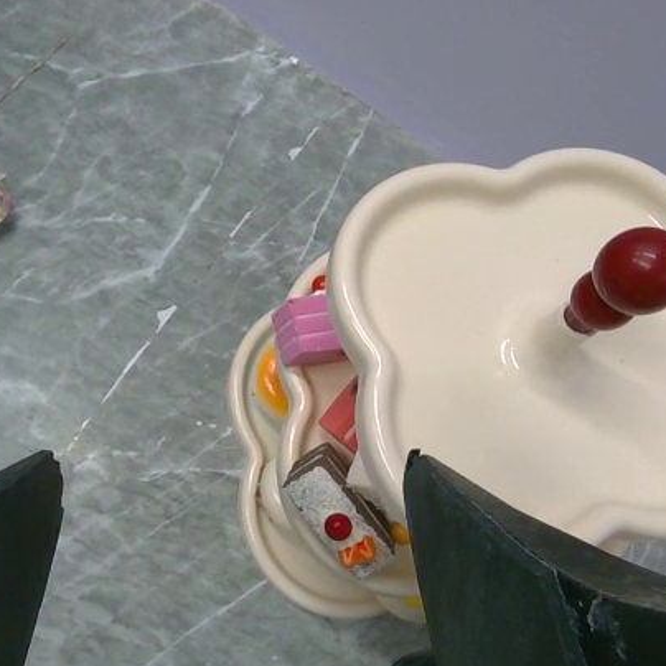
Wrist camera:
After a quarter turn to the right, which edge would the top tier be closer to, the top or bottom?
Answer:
bottom
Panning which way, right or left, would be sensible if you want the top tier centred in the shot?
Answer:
right
